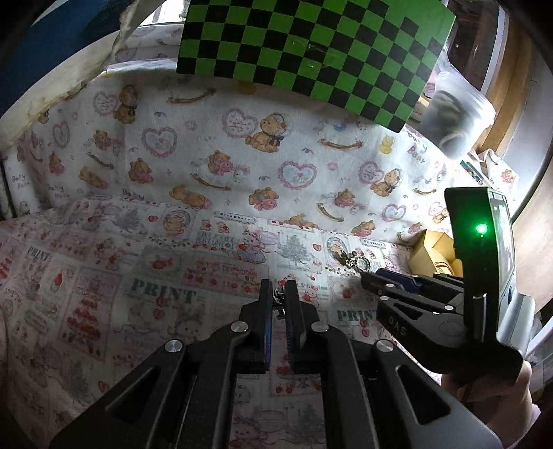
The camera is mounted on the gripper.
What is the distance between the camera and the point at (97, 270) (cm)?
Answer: 13.2
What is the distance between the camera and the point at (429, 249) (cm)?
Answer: 28.5
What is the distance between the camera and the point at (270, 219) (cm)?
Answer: 23.2
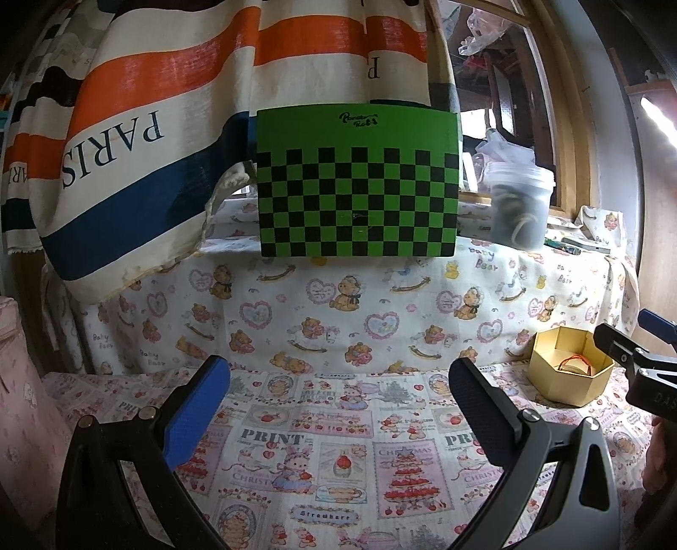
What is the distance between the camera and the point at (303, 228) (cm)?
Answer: 21.4
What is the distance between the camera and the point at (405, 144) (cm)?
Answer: 18.6
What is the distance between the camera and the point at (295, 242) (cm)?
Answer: 21.9
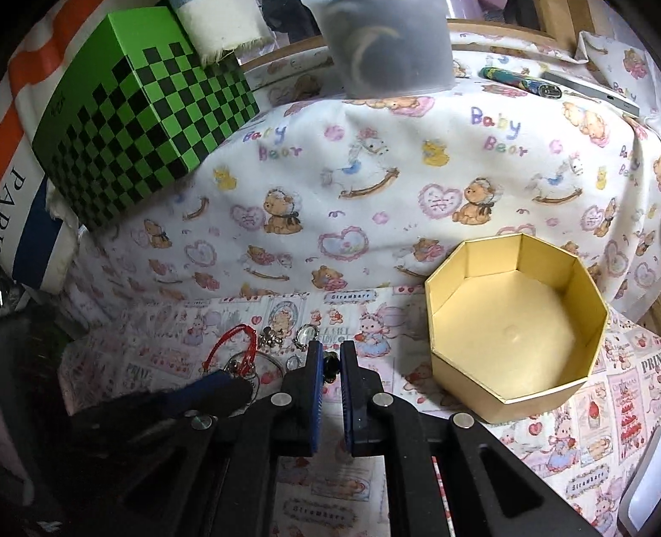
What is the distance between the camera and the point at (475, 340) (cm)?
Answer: 15.3
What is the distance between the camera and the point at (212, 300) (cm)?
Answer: 26.1
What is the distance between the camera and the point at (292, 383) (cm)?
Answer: 9.1
